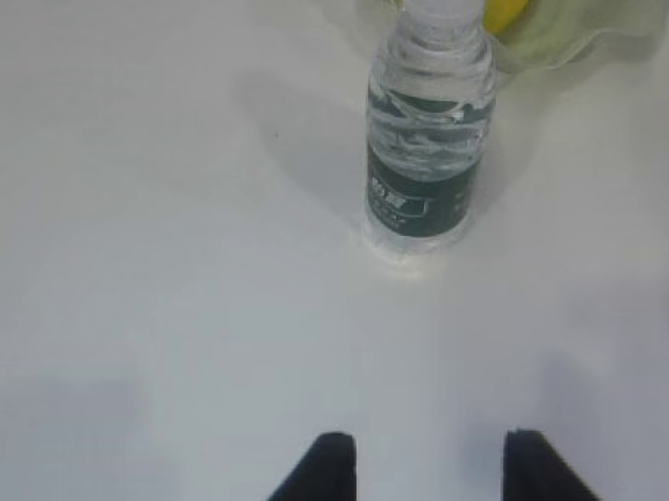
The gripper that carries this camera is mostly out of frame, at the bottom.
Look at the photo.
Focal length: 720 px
1. Forward gap along the gripper's pointing direction between gripper tips and the bottle @ <432, 84>?
204 millimeters
2. What's the left-right and up-down distance between where the gripper is pointing and the bottle @ <432, 84>?
right: 2 millimeters, then up: 47 millimeters
